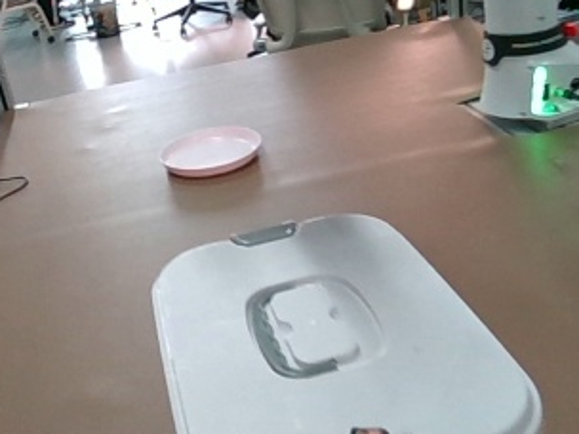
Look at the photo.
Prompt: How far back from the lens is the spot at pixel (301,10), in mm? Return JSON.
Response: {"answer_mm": 2466}

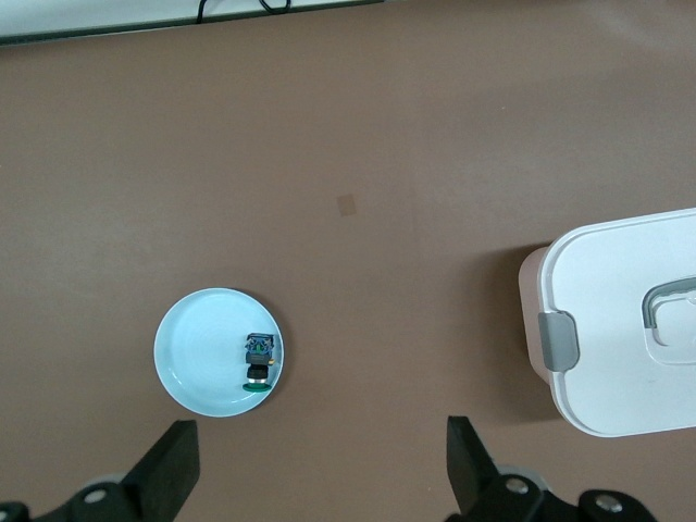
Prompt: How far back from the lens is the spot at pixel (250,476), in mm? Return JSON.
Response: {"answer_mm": 615}

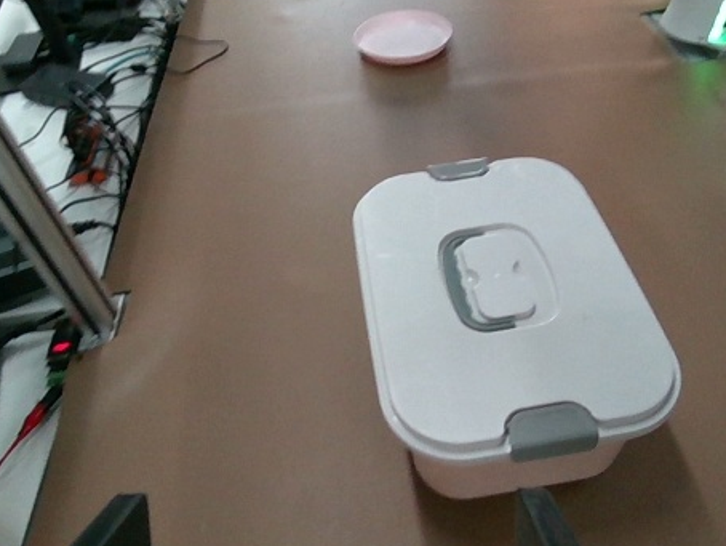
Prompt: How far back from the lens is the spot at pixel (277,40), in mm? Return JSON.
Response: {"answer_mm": 1229}

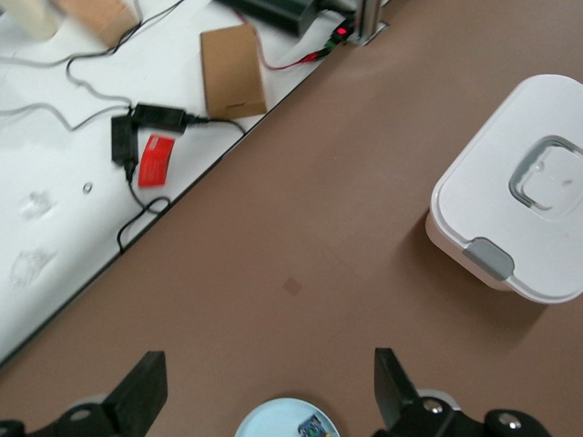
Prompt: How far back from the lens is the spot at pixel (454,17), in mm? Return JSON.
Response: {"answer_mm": 763}

